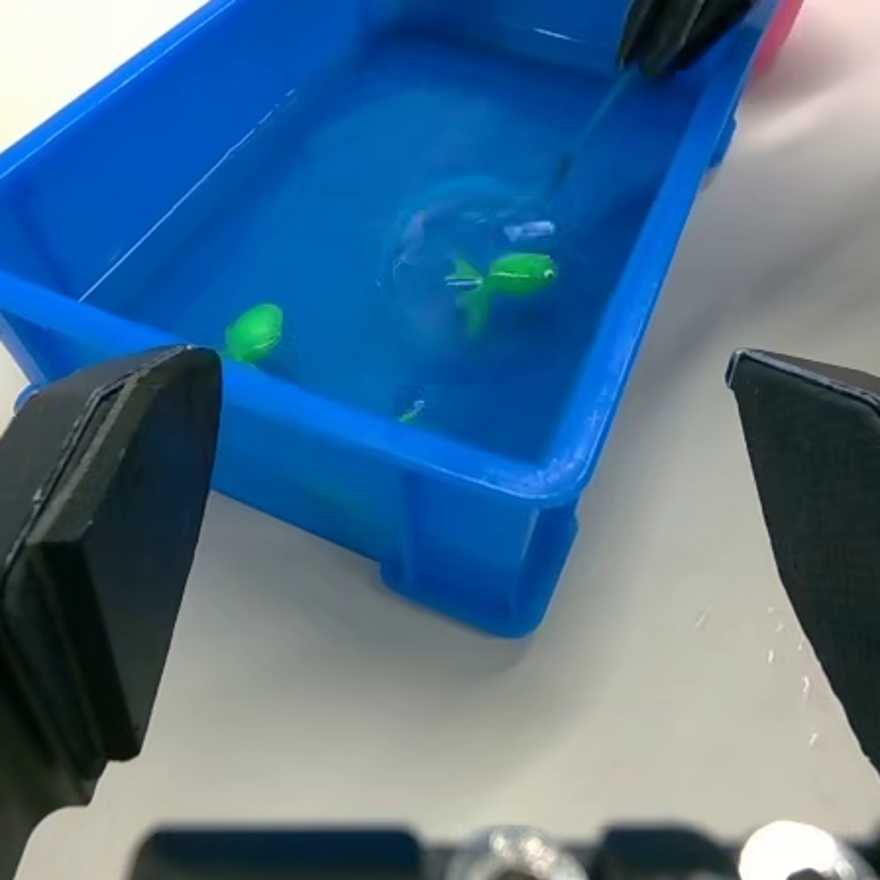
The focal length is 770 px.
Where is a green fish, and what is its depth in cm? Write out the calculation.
Position in the image: (252, 336)
Edge pixels: (226, 334), (281, 334)
Apparent size = 281 - 226 = 55 px
Physical size ~ 1.7 cm
Depth = focal length * physical size / apparent size = 770 * 1.7 / 55 = 23.8 cm
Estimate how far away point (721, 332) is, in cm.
25.9
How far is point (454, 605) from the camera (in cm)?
19.9
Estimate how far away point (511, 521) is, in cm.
16.4
